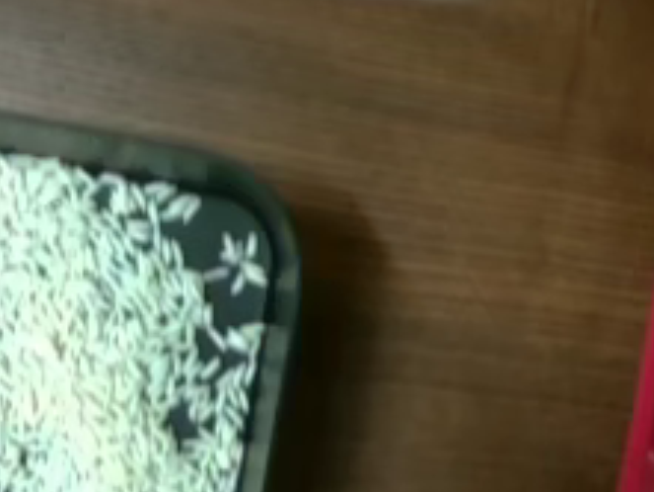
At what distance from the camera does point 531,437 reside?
253 mm

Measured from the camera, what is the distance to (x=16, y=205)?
9.83 inches

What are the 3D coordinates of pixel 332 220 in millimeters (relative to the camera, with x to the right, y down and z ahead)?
(3, -6, 252)

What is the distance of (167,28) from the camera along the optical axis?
0.25 metres

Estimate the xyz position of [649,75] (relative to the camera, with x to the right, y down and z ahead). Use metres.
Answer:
(0.086, -0.046, 0.247)

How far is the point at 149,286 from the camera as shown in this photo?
25.0cm

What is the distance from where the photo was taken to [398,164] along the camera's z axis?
251mm

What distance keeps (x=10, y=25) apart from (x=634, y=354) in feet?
0.58

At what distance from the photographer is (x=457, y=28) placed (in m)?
0.25

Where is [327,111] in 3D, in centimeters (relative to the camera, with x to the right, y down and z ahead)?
(0.1, -3.4, 25.1)

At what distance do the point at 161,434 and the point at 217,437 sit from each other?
0.01 m

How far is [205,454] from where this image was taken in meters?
0.25

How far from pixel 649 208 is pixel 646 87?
0.03 metres

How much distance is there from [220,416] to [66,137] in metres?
0.08

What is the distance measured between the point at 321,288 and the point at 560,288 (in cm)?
6.3

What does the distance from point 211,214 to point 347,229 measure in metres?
0.03

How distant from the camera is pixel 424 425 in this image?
0.25 m

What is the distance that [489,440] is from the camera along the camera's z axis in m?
0.25
